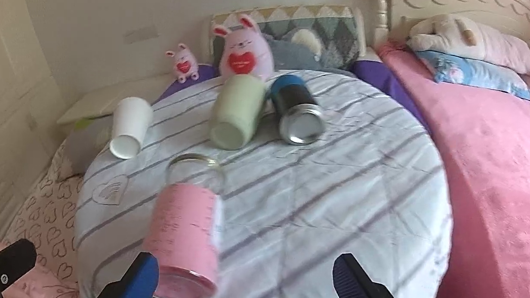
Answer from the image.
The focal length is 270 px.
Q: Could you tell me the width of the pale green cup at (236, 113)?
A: Around 0.066 m across.
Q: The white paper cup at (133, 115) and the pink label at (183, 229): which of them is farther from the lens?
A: It's the white paper cup.
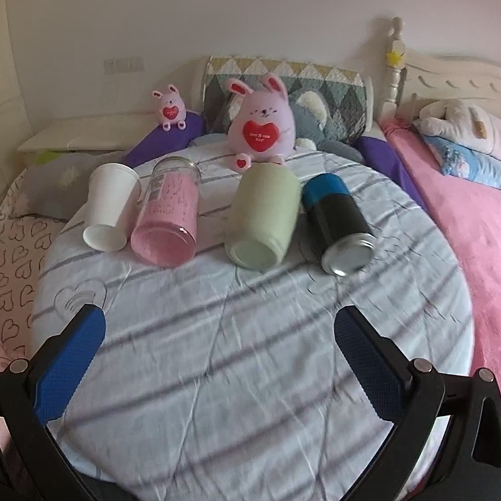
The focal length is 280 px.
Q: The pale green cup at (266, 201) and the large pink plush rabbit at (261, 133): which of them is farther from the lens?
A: It's the large pink plush rabbit.
